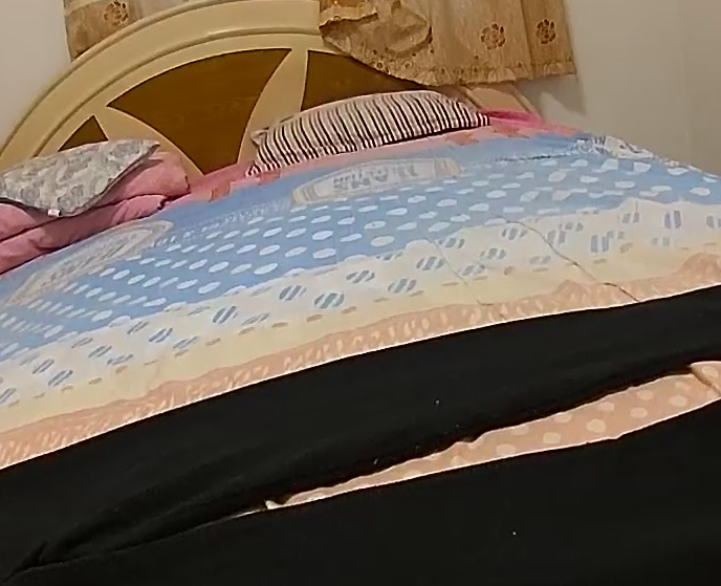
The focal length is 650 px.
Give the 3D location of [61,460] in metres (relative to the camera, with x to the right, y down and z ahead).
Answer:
(-0.202, 0.101, 0.389)

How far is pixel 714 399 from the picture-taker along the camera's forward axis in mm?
273

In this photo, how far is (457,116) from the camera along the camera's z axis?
1.479 metres

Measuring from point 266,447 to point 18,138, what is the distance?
171.0 cm

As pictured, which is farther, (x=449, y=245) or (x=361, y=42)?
(x=361, y=42)

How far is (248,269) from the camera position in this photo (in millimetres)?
736

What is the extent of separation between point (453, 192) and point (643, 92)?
1.305 metres

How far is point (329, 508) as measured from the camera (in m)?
0.259

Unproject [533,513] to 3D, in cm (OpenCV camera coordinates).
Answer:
(6.6, 8.4, 23.2)

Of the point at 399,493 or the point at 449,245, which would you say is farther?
the point at 449,245

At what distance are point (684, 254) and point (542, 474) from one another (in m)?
0.344

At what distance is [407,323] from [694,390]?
23.2 centimetres

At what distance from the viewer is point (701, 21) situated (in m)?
1.641

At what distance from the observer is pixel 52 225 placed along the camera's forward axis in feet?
4.261

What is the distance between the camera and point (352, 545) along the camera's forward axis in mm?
237

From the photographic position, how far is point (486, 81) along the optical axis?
1728 mm

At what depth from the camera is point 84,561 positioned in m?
0.266

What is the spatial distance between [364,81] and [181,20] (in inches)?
20.93

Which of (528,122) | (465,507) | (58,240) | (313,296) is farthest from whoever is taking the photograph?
(528,122)

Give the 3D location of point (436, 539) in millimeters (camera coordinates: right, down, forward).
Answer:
(28, 93, 231)

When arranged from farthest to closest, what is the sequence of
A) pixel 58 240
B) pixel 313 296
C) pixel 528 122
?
pixel 528 122 > pixel 58 240 > pixel 313 296

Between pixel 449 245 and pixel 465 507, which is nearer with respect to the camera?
pixel 465 507

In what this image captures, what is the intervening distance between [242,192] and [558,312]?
951 millimetres
